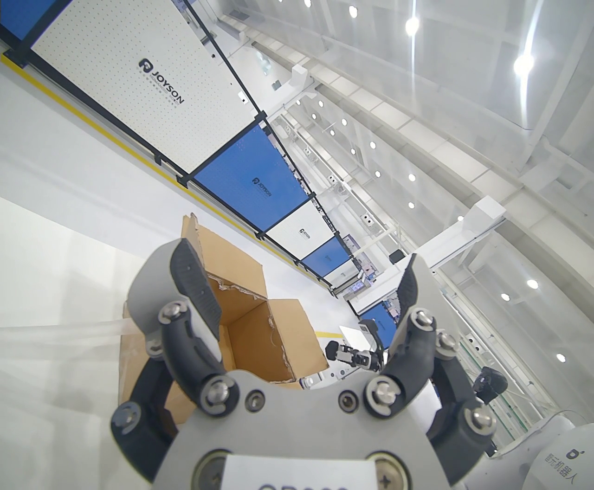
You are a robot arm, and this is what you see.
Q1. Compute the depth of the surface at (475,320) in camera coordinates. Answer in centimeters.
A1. ~712 centimeters.

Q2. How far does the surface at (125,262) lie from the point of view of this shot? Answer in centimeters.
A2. ~50 centimeters.

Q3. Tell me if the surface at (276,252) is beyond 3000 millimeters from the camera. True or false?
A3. True.

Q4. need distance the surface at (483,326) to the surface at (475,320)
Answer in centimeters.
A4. ~28 centimeters.

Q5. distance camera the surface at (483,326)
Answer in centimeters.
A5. ~700 centimeters.

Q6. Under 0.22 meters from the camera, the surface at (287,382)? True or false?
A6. False.

